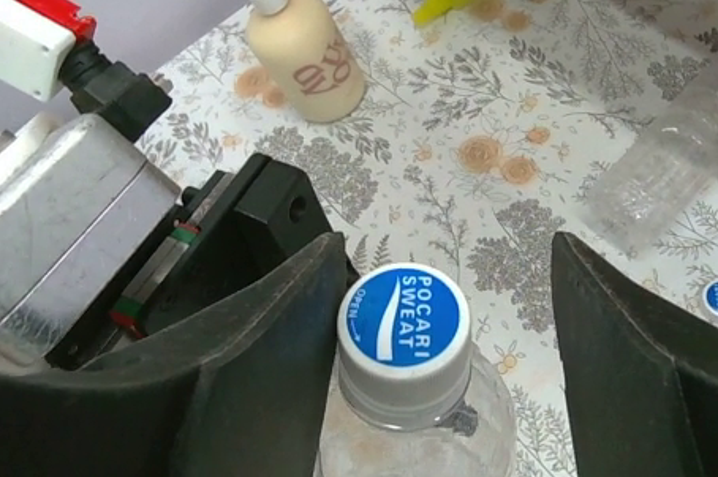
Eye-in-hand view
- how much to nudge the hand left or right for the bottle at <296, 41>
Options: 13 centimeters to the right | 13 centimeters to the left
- 13 centimeters to the left
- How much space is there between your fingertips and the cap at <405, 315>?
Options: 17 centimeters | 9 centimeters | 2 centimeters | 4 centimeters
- 2 centimeters
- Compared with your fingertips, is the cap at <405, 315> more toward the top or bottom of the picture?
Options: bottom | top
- bottom
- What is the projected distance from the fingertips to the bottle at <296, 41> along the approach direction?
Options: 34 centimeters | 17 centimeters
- 34 centimeters
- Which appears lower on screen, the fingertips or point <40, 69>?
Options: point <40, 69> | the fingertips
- the fingertips
